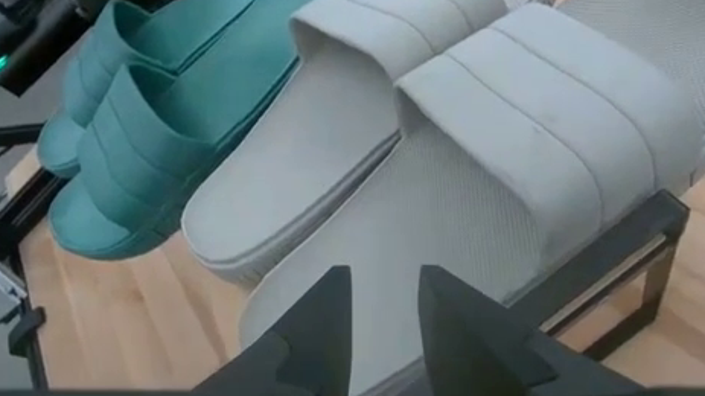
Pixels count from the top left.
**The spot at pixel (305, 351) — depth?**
Roughly 6.7 cm

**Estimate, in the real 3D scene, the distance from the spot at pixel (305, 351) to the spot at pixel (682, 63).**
Roughly 20.8 cm

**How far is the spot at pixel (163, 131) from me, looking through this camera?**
Roughly 29.2 cm

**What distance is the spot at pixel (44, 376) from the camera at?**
Roughly 55.4 cm

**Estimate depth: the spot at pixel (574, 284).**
Roughly 17.0 cm

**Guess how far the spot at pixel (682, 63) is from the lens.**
Roughly 20.0 cm

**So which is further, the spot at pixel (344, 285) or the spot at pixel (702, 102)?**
The spot at pixel (702, 102)

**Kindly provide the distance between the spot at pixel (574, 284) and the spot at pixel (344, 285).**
Roughly 11.0 cm

